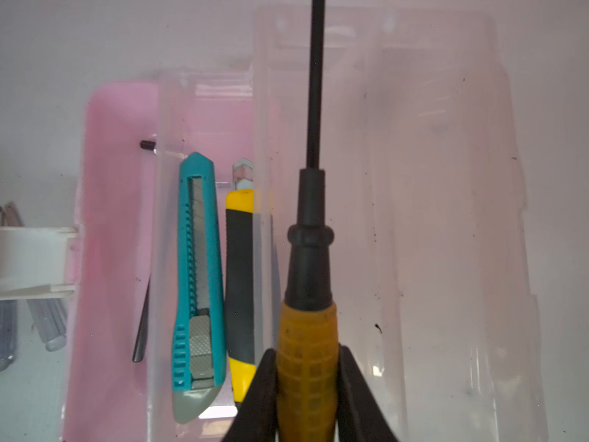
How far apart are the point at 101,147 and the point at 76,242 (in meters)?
0.08

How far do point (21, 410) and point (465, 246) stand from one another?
0.47m

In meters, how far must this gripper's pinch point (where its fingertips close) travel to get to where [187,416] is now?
0.11

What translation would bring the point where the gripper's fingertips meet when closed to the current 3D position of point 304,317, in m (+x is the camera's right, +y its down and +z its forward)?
(0.000, -0.022, -0.016)

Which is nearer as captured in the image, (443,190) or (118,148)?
(118,148)

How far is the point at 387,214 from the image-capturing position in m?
0.27

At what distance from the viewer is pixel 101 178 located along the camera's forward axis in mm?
213

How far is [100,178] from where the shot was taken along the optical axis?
8.36 inches

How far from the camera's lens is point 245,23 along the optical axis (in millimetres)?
291

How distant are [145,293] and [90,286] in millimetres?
60

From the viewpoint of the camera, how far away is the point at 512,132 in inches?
11.02

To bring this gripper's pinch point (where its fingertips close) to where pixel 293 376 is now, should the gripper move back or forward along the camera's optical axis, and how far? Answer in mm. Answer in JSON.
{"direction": "back", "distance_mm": 18}

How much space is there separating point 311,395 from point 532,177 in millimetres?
348

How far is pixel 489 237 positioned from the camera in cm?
26.6

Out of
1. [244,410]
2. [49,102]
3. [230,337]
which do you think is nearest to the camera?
[244,410]

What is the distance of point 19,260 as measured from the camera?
186mm

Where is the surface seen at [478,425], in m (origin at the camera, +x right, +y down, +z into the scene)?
(0.188, 0.195, 0.244)

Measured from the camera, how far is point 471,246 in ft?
0.87

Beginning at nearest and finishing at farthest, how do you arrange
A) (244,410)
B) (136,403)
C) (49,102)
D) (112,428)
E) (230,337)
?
(244,410) < (230,337) < (112,428) < (136,403) < (49,102)

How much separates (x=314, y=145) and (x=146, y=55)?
0.30 m

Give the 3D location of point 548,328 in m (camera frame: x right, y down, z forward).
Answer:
(0.274, 0.108, 0.255)

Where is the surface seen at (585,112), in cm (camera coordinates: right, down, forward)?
(35.1, -12.3, 28.4)

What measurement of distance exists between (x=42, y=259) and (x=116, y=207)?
61 mm

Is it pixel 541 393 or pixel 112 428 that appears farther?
pixel 541 393

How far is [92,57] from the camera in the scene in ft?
0.93

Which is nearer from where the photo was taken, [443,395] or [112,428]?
[112,428]

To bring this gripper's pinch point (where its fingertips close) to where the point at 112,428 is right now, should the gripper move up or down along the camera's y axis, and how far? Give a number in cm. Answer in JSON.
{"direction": "down", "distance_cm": 10.9}
